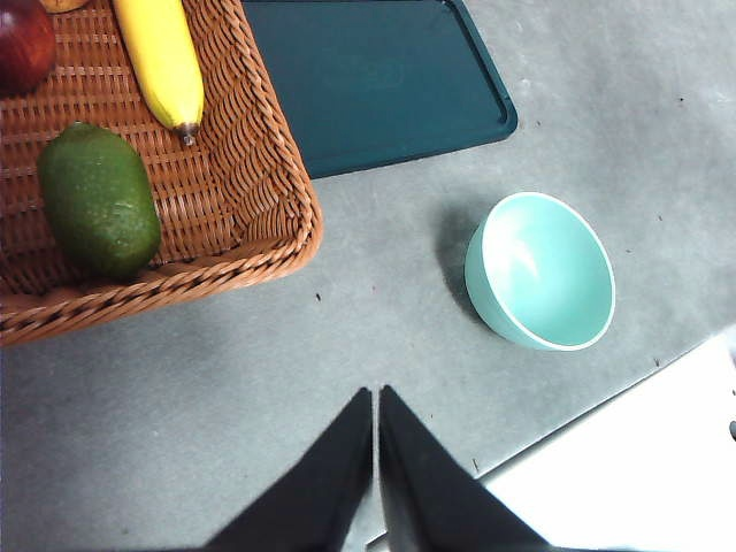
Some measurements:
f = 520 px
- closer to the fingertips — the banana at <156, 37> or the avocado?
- the avocado
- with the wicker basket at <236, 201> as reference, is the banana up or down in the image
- up
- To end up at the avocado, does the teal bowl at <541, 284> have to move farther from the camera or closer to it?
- closer
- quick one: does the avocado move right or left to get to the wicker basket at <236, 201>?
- right
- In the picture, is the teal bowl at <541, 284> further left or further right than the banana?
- right
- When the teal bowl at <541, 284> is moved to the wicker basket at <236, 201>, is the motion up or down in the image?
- up
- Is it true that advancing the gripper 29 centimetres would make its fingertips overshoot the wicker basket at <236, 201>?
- yes
